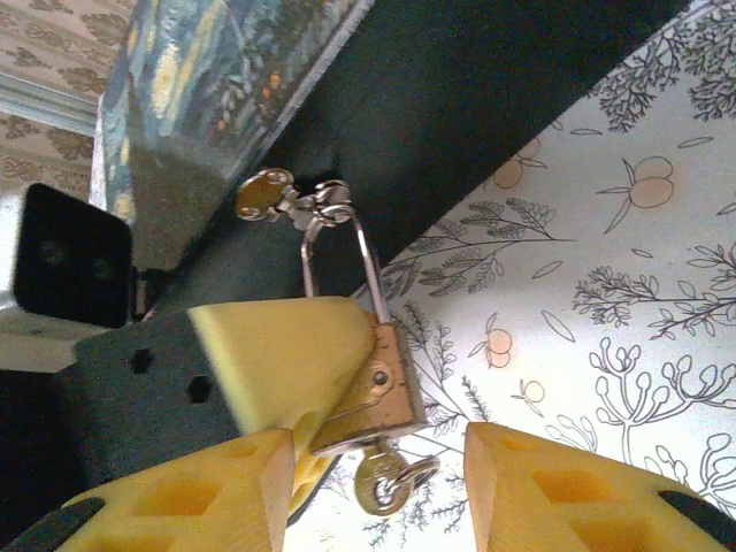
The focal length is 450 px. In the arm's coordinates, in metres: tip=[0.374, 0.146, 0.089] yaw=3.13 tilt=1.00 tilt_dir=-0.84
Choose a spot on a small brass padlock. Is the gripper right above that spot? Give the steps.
Small brass padlock: pixel (374, 385)
Where the gripper would land: (414, 441)
Gap right in the picture ≈ -0.008 m
Gap up in the picture ≈ 0.012 m
Picture right, in the arm's axes = (cos(yaw), sin(yaw)) = (cos(3.13), sin(3.13)) = (-1.000, 0.012)
Picture up, in the arm's axes = (-sin(yaw), cos(yaw)) = (-0.012, -1.000)
Move = gap right · picture right + gap up · picture up = -0.008 · (-1.000, 0.012) + 0.012 · (-0.012, -1.000) = (0.008, -0.012) m
New position = tip + move = (0.374, 0.146) + (0.008, -0.012) = (0.382, 0.134) m
Distance to move = √(0.008² + (-0.012)²) = 0.014 m
Lined up (within 0.02 m)? 0.014 < 0.02, so yes
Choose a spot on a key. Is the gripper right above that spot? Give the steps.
Key: pixel (385, 477)
Where the gripper would land: (414, 441)
Gap right in the picture ≈ -0.007 m
Gap up in the picture ≈ -0.008 m
Picture right, in the arm's axes = (cos(yaw), sin(yaw)) = (cos(3.13), sin(3.13)) = (-1.000, 0.012)
Picture up, in the arm's axes = (-sin(yaw), cos(yaw)) = (-0.012, -1.000)
Move = gap right · picture right + gap up · picture up = -0.007 · (-1.000, 0.012) + (-0.008) · (-0.012, -1.000) = (0.007, 0.008) m
New position = tip + move = (0.374, 0.146) + (0.007, 0.008) = (0.381, 0.154) m
Distance to move = √(0.007² + 0.008²) = 0.011 m
Lined up (within 0.02 m)? 0.011 < 0.02, so yes
